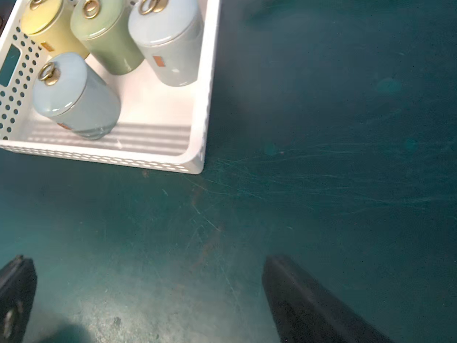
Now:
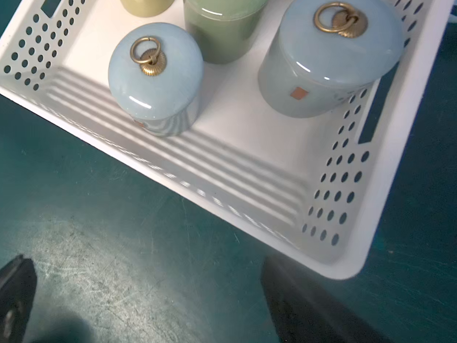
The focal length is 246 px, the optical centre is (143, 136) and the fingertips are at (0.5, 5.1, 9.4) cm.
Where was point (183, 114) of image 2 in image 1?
[97, 110]
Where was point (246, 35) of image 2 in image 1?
[133, 48]
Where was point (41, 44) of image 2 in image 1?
[2, 106]
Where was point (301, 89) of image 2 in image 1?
[156, 57]
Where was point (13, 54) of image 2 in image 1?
out of view
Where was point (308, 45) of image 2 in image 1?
[141, 27]
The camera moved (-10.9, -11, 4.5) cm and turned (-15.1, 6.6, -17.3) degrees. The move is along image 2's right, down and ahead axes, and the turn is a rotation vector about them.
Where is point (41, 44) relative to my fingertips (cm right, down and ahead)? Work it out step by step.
In image 1: (2, 106)
Lens distortion: small
With the camera's turn undone = (2, 106) rotated by (15.1, -6.6, 17.3) degrees = (-26, -23)
Disparity in x = -26 - 41 = -67 px
Pixels from centre = -26 - 143 = -169 px
Depth = (focal length × move right - pixels from centre × move ahead) / disparity = (246 × (-10.9) - (-169) × 4.5) / (-67) = (-2681.4 - (-760.5)) / (-67) = -1920.9 / (-67) = 28.7 cm
Right of the camera ≈ -11.9 cm
Down from the camera ≈ -9.9 cm
From the fingertips = (right, down, depth) - fingertips = (-11.9, -9.9, 28.7) - (0.5, 5.1, 9.4) = (-12.4, -15.0, 19.3) cm
Between the fingers? no
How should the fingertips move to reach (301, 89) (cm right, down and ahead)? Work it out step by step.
In image 1: (156, 57)
Lens distortion: small
With the camera's turn undone = (156, 57) rotated by (15.1, -6.6, 17.3) degrees = (164, -17)
Disparity in x = 164 - 301 = -137 px
Pixels from centre = 164 - 143 = 21 px
Depth = (focal length × move right - pixels from centre × move ahead) / disparity = (246 × (-10.9) - 21 × 4.5) / (-137) = (-2681.4 - 94.5) / (-137) = -2775.9 / (-137) = 20.3 cm
Right of the camera ≈ 13.1 cm
Down from the camera ≈ -3.5 cm
From the fingertips = (right, down, depth) - fingertips = (13.1, -3.5, 20.3) - (0.5, 5.1, 9.4) = (12.6, -8.6, 10.9) cm
Between the fingers? no
